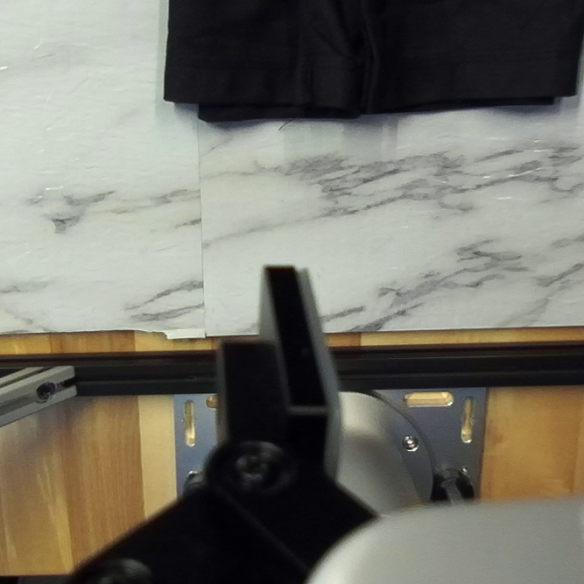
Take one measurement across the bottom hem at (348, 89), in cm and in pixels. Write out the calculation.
Physical span ≈ 21.0 cm
Edges: (164, 93), (576, 86)
Span in pixels = sqrt((576 - 164)^2 + (93 - 86)^2) = 412 px
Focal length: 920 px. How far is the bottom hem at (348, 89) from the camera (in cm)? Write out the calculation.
Distance = focal length * physical span / span in pixels = 920 * 21.0 / 412 = 46.9 cm
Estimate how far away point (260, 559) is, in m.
0.100
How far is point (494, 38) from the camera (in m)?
0.469
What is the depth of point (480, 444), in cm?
56.2
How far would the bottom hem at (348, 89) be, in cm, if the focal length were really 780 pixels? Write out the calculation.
Distance = focal length * physical span / span in pixels = 780 * 21.0 / 412 = 39.8 cm
